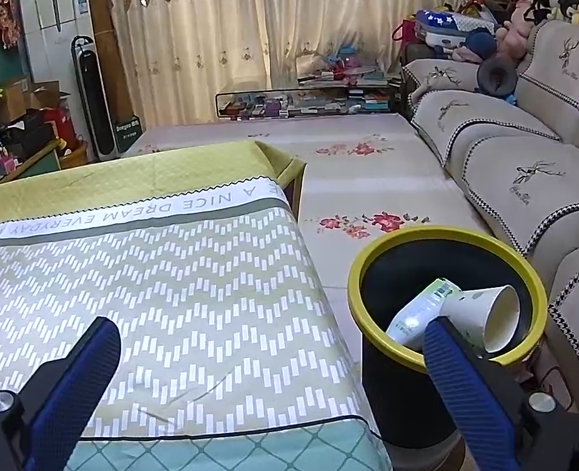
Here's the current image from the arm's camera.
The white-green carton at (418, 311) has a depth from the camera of 1.5 feet.
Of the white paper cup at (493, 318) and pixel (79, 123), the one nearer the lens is the white paper cup at (493, 318).
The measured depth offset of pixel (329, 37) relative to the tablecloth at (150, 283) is 7.4 feet.
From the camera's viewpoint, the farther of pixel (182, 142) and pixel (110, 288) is pixel (182, 142).
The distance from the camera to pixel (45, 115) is 6.6 feet.
